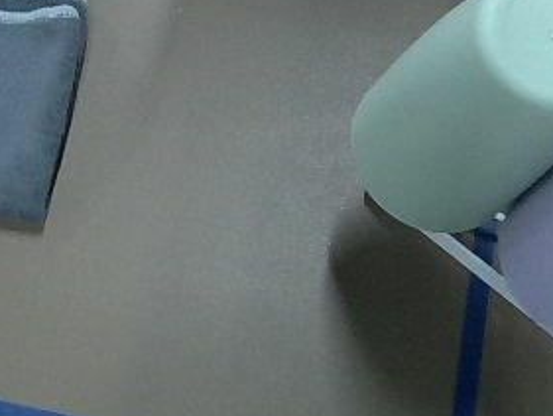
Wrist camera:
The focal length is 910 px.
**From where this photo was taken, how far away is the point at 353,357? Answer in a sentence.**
Along the camera's viewing axis, the point at 353,357 is 427 mm out.

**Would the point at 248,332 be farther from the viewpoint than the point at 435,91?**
Yes.

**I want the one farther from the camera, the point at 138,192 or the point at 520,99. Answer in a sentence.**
As for the point at 138,192 and the point at 520,99, the farther away is the point at 138,192.

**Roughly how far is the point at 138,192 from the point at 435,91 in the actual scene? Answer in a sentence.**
The distance of the point at 138,192 from the point at 435,91 is about 182 mm.

